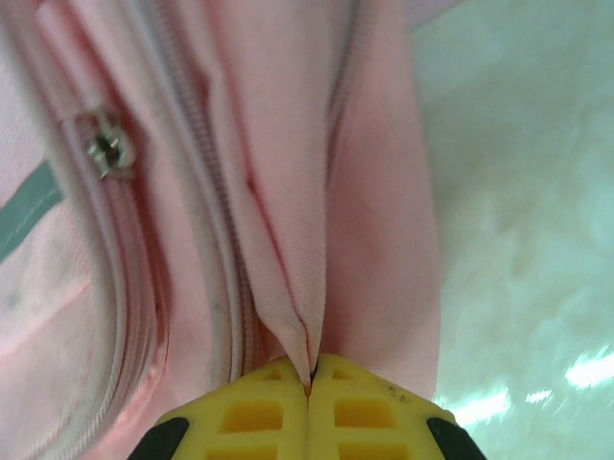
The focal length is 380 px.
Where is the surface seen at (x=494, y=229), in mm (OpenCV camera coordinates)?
(66, -2, 132)

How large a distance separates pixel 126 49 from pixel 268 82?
4.3 cm

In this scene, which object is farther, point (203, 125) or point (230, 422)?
point (203, 125)

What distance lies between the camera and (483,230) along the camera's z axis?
0.13 m

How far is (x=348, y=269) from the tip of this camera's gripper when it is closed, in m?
0.04

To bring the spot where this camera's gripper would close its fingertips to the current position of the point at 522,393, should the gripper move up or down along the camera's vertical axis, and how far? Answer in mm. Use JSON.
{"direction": "down", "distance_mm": 23}

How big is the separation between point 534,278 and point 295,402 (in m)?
0.10

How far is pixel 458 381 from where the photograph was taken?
14.4 centimetres

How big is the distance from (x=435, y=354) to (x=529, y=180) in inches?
2.69

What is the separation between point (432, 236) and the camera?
129 millimetres

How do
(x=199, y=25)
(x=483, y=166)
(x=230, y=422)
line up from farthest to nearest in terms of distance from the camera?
(x=483, y=166), (x=199, y=25), (x=230, y=422)

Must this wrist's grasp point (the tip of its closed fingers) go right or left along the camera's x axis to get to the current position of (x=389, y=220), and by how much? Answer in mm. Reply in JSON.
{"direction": "right", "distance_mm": 27}

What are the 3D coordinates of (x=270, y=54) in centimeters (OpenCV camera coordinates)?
(-1.0, -5.0, 10.5)

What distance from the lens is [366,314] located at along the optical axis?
0.422 feet

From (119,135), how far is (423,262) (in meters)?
0.11

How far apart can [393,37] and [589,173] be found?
3.02 inches

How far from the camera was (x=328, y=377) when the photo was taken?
7.9 centimetres

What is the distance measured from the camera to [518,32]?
120 millimetres

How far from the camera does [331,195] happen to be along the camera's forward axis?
0.13 metres

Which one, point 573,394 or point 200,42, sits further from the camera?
point 573,394

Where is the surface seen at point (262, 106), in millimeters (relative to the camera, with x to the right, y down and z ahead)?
(-13, -36, 106)

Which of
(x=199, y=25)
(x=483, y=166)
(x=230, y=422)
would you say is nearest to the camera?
(x=230, y=422)

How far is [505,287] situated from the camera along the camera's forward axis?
0.438 feet

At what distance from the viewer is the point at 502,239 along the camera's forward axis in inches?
5.18

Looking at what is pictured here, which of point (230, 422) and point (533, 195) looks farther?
point (533, 195)

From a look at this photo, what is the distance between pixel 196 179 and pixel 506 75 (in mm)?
105

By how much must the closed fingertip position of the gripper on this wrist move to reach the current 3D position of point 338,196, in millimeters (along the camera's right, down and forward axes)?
(10, -48, 35)
